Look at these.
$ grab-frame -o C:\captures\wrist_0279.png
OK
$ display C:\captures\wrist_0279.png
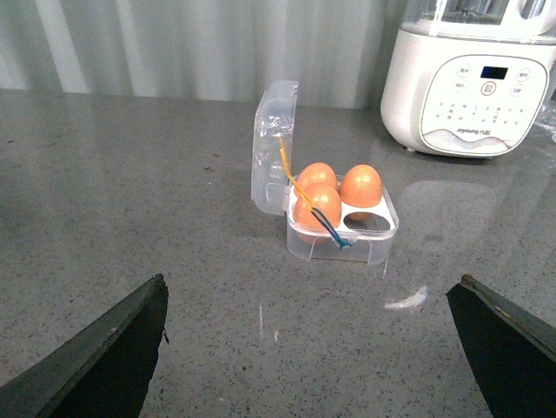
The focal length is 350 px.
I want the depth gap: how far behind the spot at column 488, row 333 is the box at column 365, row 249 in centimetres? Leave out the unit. 22.2
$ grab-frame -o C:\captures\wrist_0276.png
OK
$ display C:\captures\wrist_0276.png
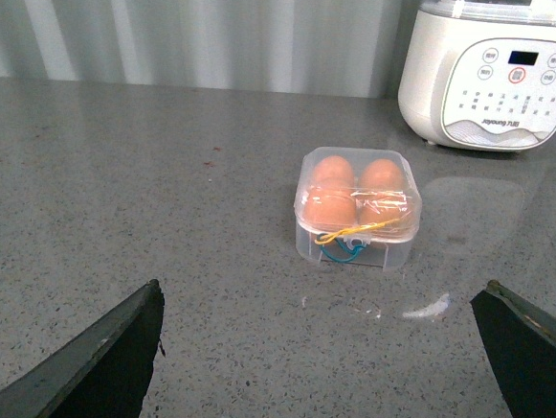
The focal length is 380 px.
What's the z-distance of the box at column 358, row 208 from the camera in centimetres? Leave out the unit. 29.3
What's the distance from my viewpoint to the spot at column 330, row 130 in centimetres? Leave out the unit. 58.5
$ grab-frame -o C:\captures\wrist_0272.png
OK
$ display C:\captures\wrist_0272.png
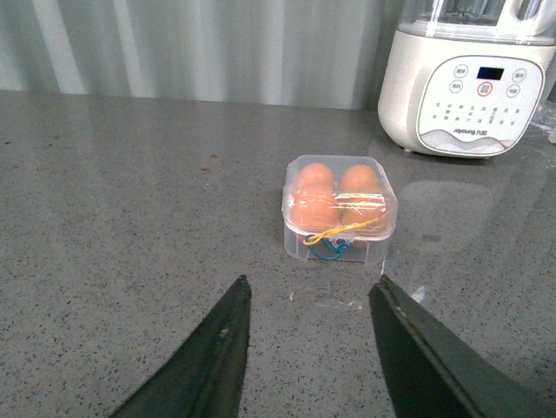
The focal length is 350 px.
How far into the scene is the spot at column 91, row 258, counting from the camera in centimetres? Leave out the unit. 30.7
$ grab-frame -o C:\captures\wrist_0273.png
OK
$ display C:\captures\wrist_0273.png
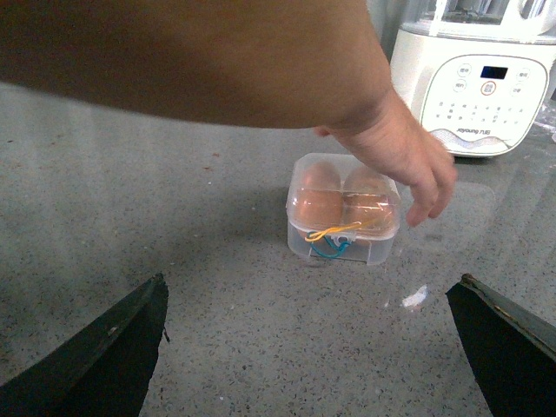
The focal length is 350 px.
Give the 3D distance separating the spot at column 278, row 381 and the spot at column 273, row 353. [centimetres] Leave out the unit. 2.0
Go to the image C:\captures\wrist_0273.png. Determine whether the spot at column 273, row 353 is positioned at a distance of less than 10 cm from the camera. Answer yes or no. no
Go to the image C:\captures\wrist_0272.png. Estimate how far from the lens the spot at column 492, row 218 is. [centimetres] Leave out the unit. 39.6
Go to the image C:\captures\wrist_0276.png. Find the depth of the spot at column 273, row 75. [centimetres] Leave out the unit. 74.4
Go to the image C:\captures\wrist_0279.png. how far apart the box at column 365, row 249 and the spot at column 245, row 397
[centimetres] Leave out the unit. 15.9
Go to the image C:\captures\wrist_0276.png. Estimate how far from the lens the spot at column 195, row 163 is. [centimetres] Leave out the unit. 46.5
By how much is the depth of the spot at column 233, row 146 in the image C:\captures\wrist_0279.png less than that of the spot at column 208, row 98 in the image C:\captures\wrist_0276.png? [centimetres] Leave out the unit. 16.2
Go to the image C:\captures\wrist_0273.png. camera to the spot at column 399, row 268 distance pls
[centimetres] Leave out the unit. 31.4
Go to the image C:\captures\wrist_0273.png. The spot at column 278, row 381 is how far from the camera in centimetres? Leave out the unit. 21.9
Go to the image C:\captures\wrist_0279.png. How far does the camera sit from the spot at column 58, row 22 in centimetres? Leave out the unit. 68.1
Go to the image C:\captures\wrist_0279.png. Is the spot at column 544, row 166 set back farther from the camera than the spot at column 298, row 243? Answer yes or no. yes
